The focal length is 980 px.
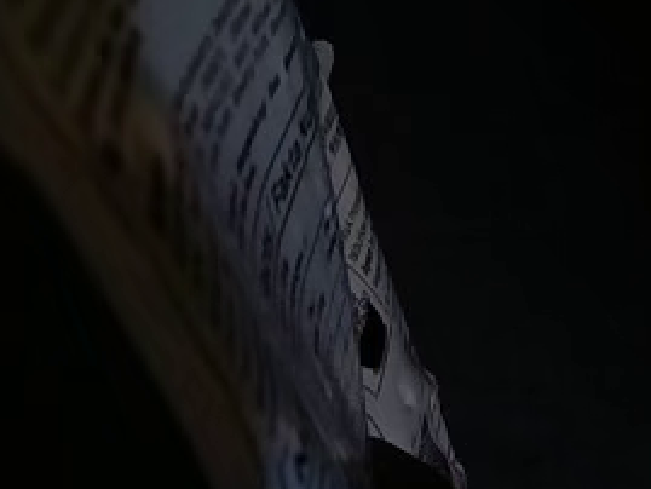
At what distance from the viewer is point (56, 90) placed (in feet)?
0.159

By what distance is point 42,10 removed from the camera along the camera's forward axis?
0.156ft

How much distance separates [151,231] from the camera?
2.14 inches

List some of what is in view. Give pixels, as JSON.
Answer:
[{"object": "thin white printed package", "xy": [240, 209]}]

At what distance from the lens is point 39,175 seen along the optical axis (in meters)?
0.048

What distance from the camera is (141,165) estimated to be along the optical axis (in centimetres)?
5.4

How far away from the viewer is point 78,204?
5.0cm

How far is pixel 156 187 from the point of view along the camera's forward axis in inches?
2.16

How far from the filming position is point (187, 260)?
2.25 inches

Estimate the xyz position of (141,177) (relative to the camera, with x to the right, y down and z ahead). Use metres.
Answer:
(-0.010, -0.004, 0.054)

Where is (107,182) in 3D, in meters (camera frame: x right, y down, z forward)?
(-0.012, -0.003, 0.051)
